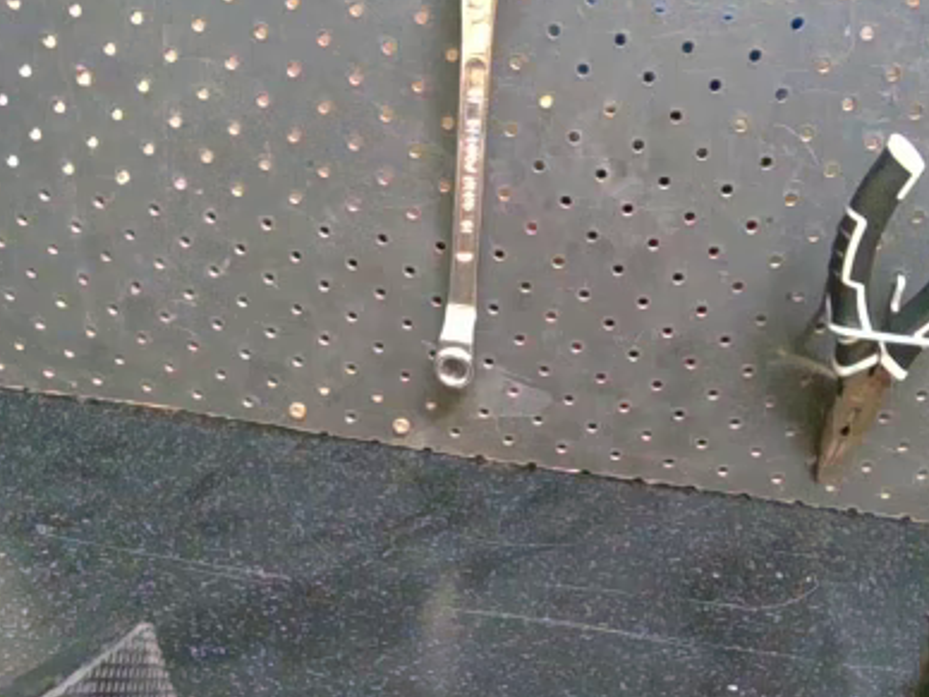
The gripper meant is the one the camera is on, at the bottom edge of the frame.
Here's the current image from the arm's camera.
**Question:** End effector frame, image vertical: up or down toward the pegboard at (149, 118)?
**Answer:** up

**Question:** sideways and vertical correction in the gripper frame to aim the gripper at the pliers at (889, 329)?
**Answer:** right 0.131 meters, down 0.043 meters

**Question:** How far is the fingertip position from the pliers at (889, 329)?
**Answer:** about 0.258 meters

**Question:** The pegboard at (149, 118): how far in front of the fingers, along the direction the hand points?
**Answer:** about 0.262 meters

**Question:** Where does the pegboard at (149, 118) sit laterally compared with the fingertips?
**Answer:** left 0.175 meters

